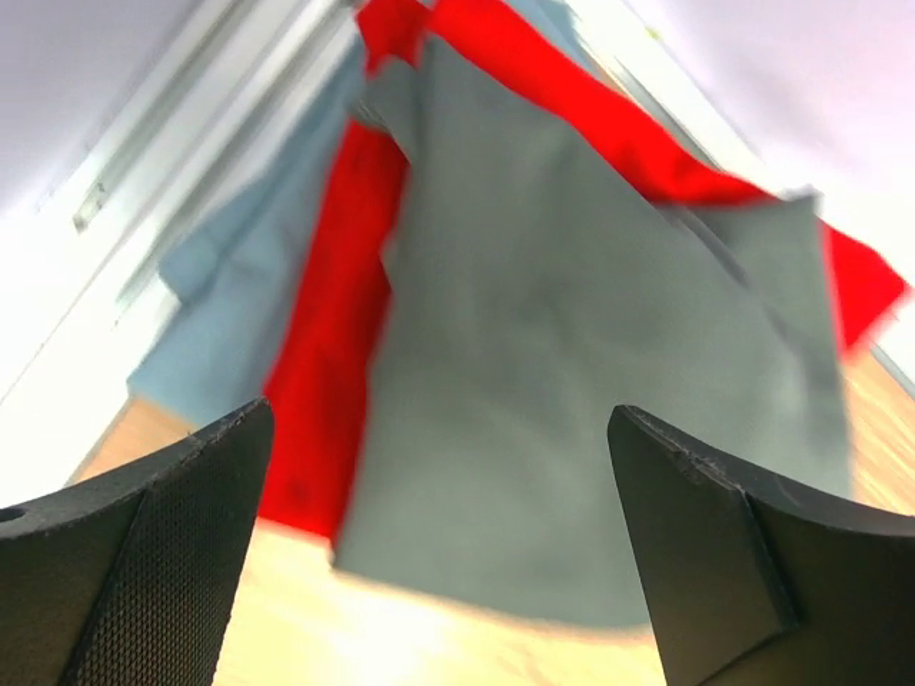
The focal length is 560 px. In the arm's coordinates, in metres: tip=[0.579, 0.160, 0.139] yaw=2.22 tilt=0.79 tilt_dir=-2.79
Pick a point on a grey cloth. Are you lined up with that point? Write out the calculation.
Grey cloth: pixel (558, 299)
Where the gripper would land if lowered vertically: (425, 396)
Gap right in the picture ≈ 0.041 m
Gap up in the picture ≈ 0.029 m
Picture right, in the arm's axes = (cos(yaw), sin(yaw)) = (cos(2.22), sin(2.22)) = (-0.605, 0.797)
Picture up, in the arm's axes = (-sin(yaw), cos(yaw)) = (-0.797, -0.605)
Move = gap right × picture right + gap up × picture up = 0.041 × (-0.605, 0.797) + 0.029 × (-0.797, -0.605) = (-0.048, 0.015) m
Goal = tip + move = (0.579, 0.160) + (-0.048, 0.015) = (0.531, 0.175) m
Distance to move = √((-0.048)² + 0.015²) = 0.050 m
Lined up (within 0.02 m)? 0.050 ≥ 0.02, so no
